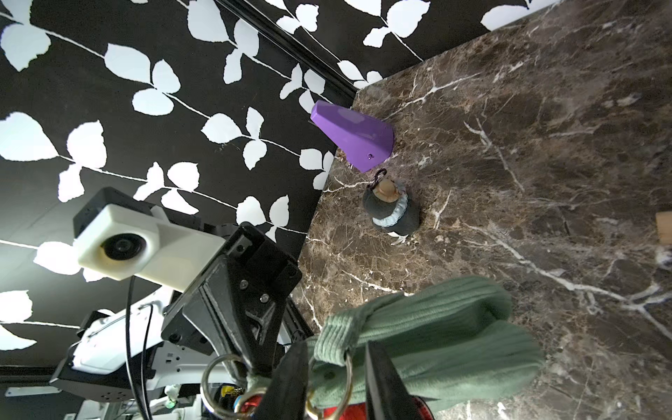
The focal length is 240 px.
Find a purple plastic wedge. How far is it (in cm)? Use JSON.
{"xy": [365, 136], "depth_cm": 54.1}
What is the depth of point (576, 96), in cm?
30.0
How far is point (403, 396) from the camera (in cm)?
6.4
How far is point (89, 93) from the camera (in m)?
0.556
